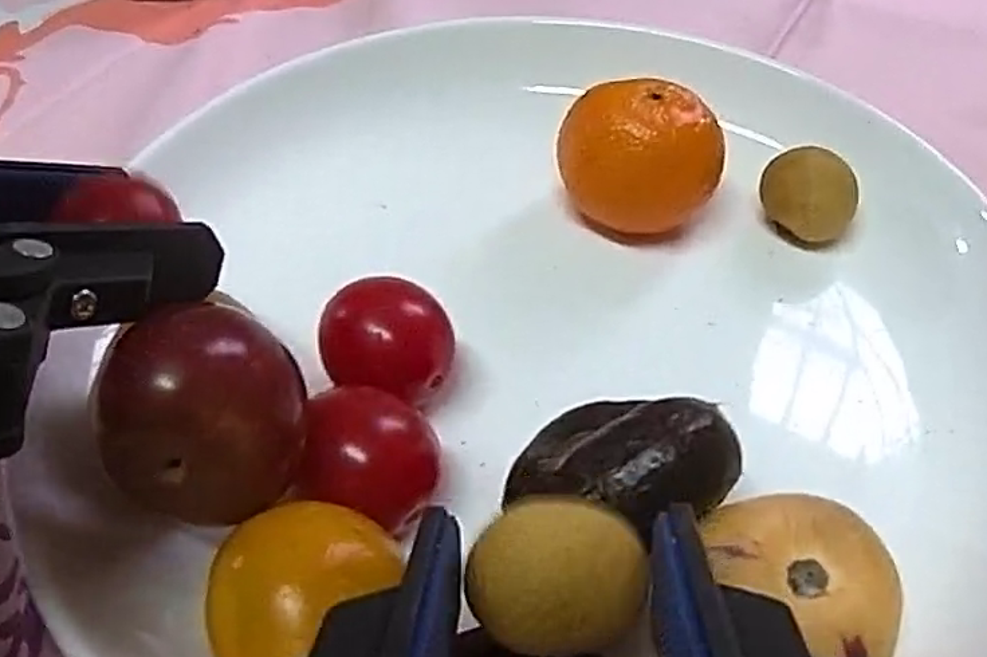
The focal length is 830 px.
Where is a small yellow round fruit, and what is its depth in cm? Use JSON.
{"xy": [554, 575], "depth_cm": 11.7}
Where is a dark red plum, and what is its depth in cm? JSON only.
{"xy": [199, 412], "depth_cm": 12.4}
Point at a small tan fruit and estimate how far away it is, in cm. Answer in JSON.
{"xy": [806, 192], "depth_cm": 22.6}
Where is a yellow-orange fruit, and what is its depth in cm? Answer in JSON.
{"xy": [291, 589], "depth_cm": 12.1}
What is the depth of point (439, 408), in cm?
19.4
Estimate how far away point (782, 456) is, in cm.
18.7
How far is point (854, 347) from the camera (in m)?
0.211
